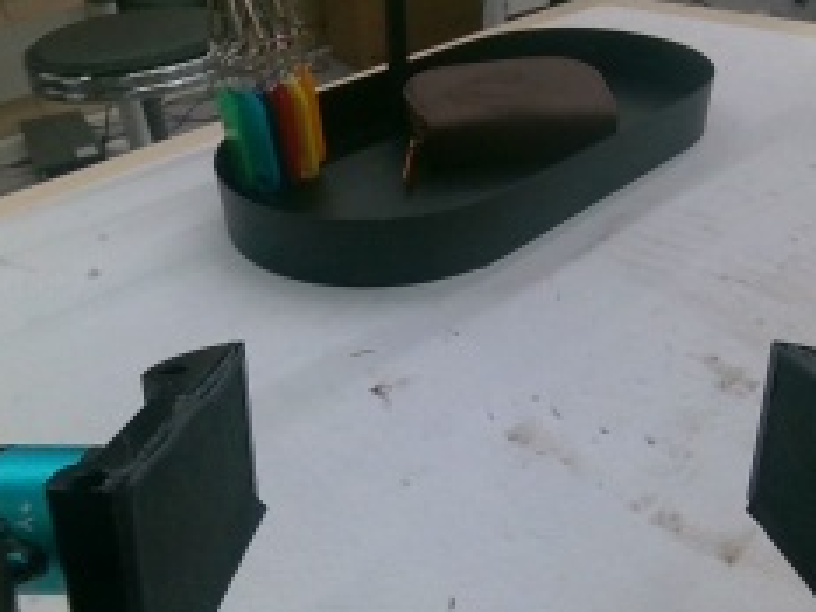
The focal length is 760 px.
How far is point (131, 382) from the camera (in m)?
0.265
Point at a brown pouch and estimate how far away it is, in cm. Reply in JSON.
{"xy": [506, 113], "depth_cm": 37.9}
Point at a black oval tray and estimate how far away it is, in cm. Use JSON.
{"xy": [348, 232], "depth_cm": 29.0}
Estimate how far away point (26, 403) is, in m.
0.258
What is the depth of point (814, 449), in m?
0.094
